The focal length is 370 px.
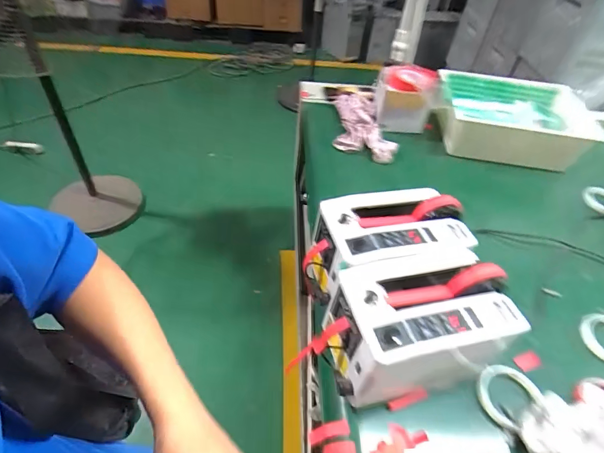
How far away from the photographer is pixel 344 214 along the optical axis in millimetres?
566

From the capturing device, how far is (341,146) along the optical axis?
0.936 m

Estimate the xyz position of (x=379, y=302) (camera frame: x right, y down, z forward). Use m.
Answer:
(0.098, 0.096, 0.472)

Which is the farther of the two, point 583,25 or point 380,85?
point 583,25

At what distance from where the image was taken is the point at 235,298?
1.479 meters

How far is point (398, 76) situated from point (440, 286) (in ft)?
2.328

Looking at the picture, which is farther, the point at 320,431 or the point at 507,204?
the point at 507,204

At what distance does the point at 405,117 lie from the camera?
3.280 ft

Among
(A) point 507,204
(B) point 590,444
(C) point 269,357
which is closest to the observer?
(B) point 590,444

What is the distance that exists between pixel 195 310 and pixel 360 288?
1163 millimetres

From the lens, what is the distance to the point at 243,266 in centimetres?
151.8

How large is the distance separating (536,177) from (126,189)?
1.633 metres

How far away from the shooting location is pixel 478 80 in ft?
3.551

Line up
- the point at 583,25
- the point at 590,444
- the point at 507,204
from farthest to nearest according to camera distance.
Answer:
the point at 583,25, the point at 507,204, the point at 590,444

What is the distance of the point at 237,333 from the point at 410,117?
978 millimetres

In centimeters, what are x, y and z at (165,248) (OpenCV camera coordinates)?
(-62.0, 10.1, 166.0)

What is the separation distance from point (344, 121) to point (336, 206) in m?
0.513

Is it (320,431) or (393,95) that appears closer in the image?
(320,431)

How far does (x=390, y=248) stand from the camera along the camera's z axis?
1.722 ft

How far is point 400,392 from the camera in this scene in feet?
1.705

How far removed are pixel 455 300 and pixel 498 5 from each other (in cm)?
195.5

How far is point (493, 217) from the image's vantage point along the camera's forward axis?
93.6 cm

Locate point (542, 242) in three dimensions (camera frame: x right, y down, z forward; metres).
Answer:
(0.501, 0.032, 0.780)
